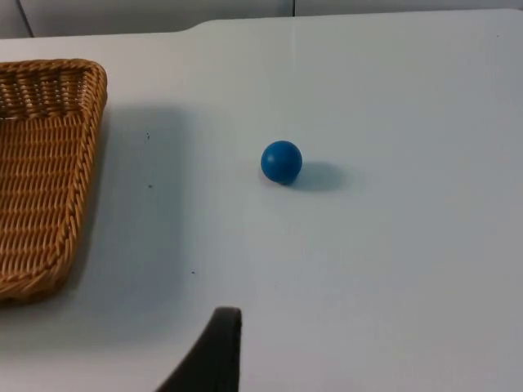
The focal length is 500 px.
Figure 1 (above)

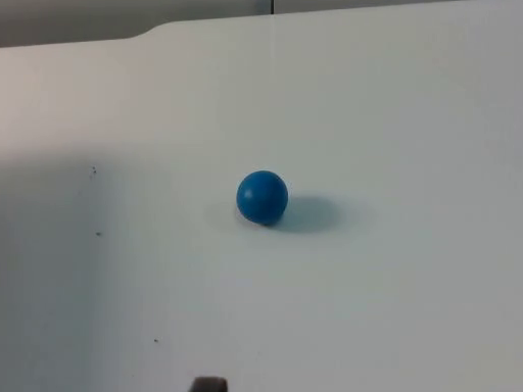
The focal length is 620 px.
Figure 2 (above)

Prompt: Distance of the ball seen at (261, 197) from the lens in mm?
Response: Approximately 502 millimeters

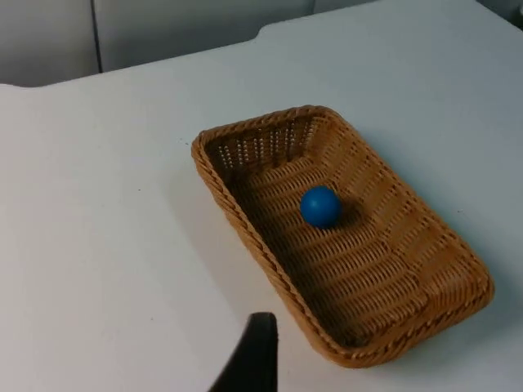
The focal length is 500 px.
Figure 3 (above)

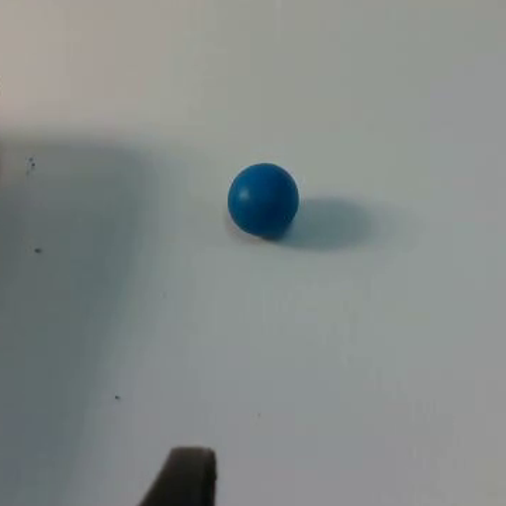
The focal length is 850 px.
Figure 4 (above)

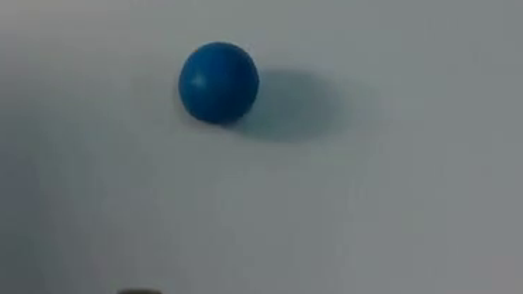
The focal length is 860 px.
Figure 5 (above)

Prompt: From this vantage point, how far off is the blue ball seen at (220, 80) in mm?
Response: Approximately 443 millimeters

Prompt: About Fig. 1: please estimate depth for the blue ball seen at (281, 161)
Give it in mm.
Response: Approximately 502 millimeters

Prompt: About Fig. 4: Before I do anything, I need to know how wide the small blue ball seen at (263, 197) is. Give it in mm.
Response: Approximately 42 millimeters

